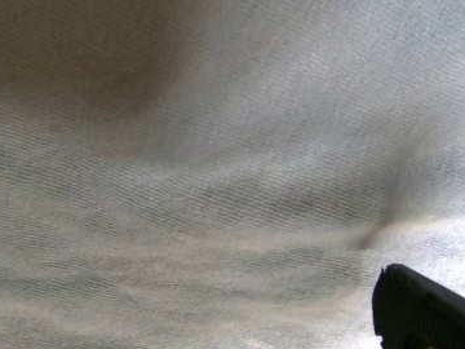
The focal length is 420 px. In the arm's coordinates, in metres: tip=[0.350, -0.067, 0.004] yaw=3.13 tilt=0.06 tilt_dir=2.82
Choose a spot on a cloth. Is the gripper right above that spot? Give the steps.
Cloth: at (211, 101)
Where the gripper would land: (173, 255)
Offset right in the image: about 0.008 m
Offset up in the image: about 0.041 m
Image right, in the arm's axes = (cos(yaw), sin(yaw)) = (cos(3.13), sin(3.13)) = (-1.000, 0.012)
Image up, in the arm's axes = (-sin(yaw), cos(yaw)) = (-0.012, -1.000)
Move = offset right * image right + offset up * image up = 0.008 * (-1.000, 0.012) + 0.041 * (-0.012, -1.000) = (-0.008, -0.041) m
Goal = tip + move = (0.350, -0.067) + (-0.008, -0.041) = (0.342, -0.108) m
Distance to move = sqrt((-0.008)^2 + (-0.041)^2) = 0.042 m
Lined up (within 0.02 m)? 0.042 >= 0.02, so no
